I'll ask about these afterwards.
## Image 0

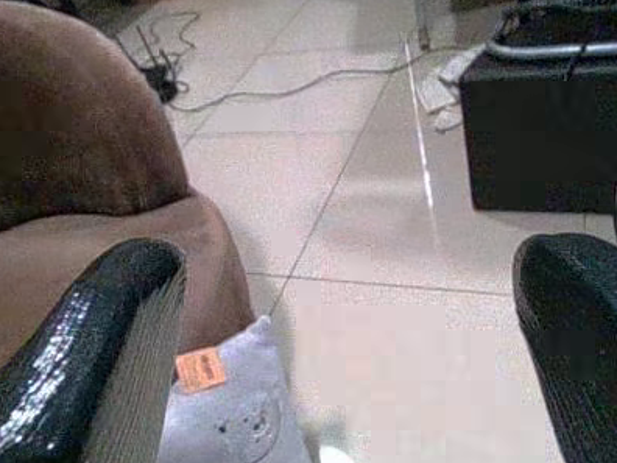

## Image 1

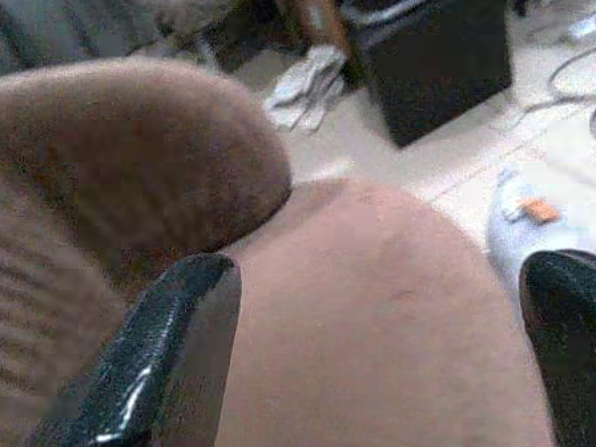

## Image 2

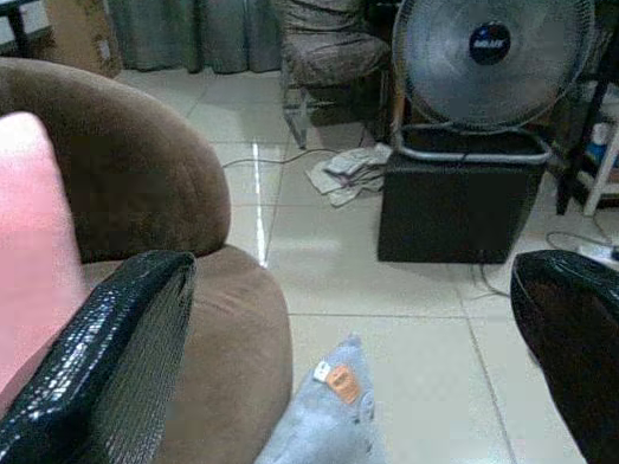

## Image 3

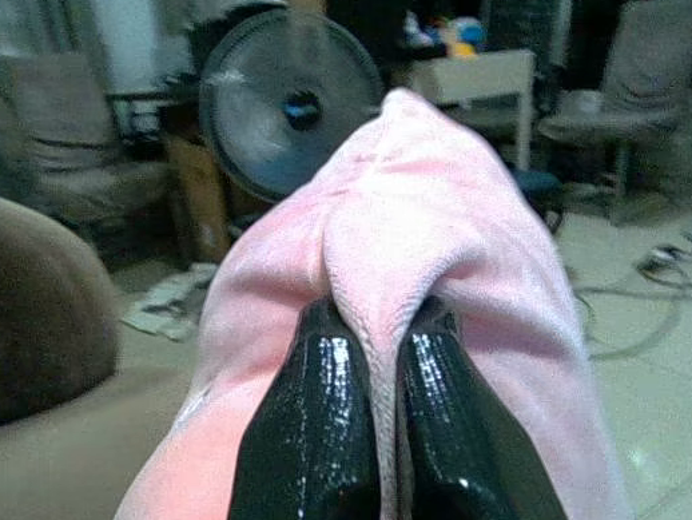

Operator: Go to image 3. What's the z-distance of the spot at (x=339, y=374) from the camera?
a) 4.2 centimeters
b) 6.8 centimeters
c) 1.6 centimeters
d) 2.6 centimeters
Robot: b) 6.8 centimeters
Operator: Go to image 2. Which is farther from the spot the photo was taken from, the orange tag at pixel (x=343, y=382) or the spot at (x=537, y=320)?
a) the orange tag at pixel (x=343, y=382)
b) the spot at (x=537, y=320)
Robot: a) the orange tag at pixel (x=343, y=382)
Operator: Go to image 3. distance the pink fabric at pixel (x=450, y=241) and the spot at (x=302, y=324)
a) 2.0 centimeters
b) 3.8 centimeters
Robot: b) 3.8 centimeters
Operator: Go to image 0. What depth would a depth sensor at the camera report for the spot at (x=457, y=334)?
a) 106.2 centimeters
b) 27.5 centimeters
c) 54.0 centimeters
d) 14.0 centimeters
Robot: a) 106.2 centimeters
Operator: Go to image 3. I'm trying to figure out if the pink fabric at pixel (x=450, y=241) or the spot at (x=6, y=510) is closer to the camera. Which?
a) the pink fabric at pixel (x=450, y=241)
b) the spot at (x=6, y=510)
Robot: a) the pink fabric at pixel (x=450, y=241)
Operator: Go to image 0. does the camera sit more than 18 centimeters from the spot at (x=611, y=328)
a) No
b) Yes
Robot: a) No
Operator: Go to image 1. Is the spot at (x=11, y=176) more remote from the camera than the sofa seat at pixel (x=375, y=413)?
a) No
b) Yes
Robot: b) Yes
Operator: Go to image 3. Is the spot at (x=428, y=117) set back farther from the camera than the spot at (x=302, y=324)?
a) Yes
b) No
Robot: a) Yes
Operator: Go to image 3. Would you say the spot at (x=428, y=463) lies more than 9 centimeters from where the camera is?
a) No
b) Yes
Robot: a) No
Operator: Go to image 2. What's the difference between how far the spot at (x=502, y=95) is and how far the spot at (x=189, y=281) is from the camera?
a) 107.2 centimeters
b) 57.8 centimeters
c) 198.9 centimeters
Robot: a) 107.2 centimeters
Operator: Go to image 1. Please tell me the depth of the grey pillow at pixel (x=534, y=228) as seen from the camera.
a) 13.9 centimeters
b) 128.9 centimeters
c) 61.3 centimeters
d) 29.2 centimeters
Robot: c) 61.3 centimeters
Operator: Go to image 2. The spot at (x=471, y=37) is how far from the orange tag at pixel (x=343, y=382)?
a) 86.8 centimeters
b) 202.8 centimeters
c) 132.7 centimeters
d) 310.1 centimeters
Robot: a) 86.8 centimeters
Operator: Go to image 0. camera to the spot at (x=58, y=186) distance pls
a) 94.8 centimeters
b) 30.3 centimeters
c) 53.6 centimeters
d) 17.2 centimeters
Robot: a) 94.8 centimeters
